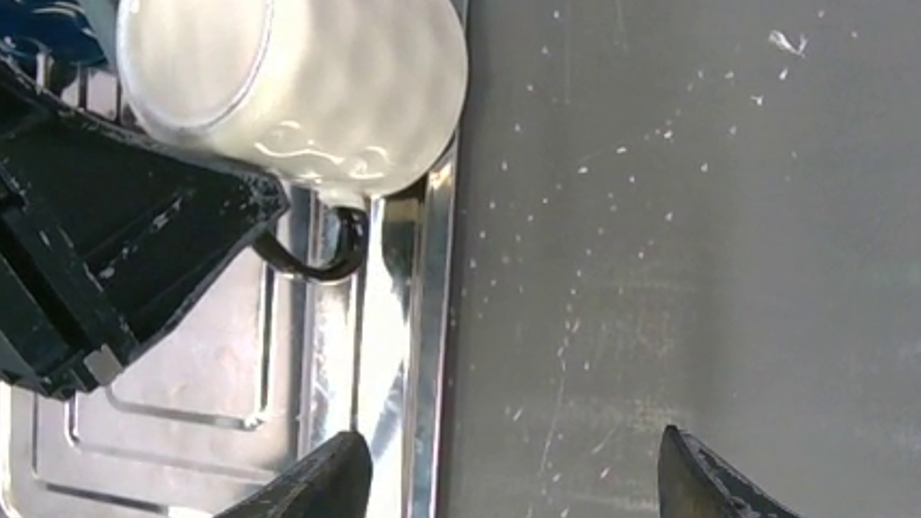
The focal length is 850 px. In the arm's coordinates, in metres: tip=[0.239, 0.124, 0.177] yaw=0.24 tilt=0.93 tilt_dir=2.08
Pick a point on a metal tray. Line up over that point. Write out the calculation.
Metal tray: at (63, 488)
Where the gripper would land: (672, 395)
Offset right in the picture ≈ -0.289 m
Offset up in the picture ≈ -0.051 m
Picture right, in the arm's axes = (cos(yaw), sin(yaw)) = (cos(0.24), sin(0.24)) = (0.971, 0.238)
Picture up, in the arm's axes = (-sin(yaw), cos(yaw)) = (-0.238, 0.971)
Move = offset right × picture right + offset up × picture up = -0.289 × (0.971, 0.238) + (-0.051) × (-0.238, 0.971) = (-0.268, -0.118) m
Goal = tip + move = (0.239, 0.124) + (-0.268, -0.118) = (-0.029, 0.006) m
Length of the move = √((-0.268)² + (-0.118)²) = 0.293 m
Lined up before moving (within 0.02 m)? 0.293 ≥ 0.02, so no
